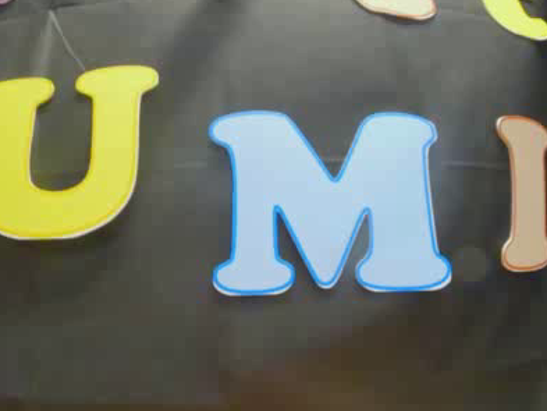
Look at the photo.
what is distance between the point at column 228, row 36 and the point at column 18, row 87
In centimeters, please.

40.0 cm

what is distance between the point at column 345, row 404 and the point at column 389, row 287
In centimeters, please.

23.4 cm

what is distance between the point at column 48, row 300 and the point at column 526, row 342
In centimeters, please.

91.7 cm

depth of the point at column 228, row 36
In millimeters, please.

786 mm

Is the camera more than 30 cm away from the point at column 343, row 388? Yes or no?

yes

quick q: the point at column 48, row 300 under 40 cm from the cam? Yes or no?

no

